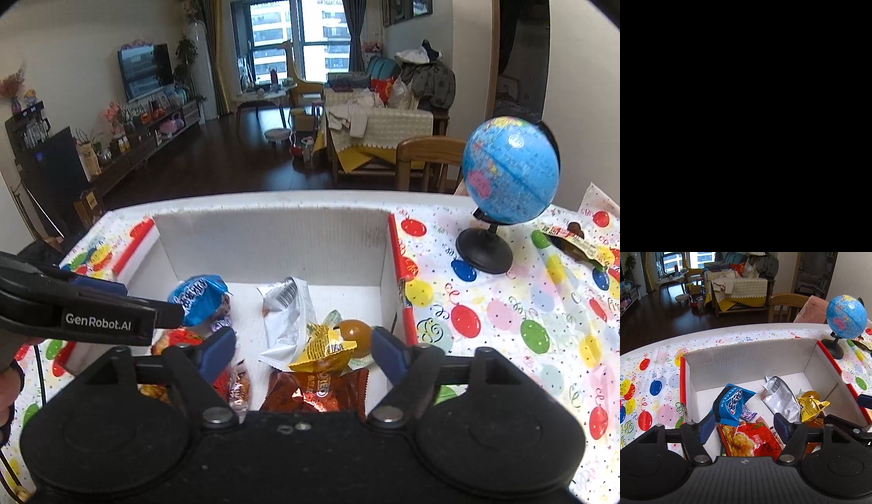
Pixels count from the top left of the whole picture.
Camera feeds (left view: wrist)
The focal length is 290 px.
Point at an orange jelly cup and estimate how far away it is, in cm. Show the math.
Location: (357, 334)
Opposite edges: (349, 319), (369, 355)
Size in pixels = sqrt((369 - 349)**2 + (355 - 319)**2) = 41 px
Real size ~ 3.9 cm
Distance = focal length * real size / size in pixels = 290 * 3.9 / 41 = 27.6 cm
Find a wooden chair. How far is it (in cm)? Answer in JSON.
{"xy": [426, 155], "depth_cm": 70.8}
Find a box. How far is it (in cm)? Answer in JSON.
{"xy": [271, 241], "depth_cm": 32.1}
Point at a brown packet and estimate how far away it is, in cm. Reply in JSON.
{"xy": [317, 387], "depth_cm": 20.4}
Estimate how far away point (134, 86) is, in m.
2.539
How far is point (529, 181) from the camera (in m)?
0.236
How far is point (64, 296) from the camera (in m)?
0.090
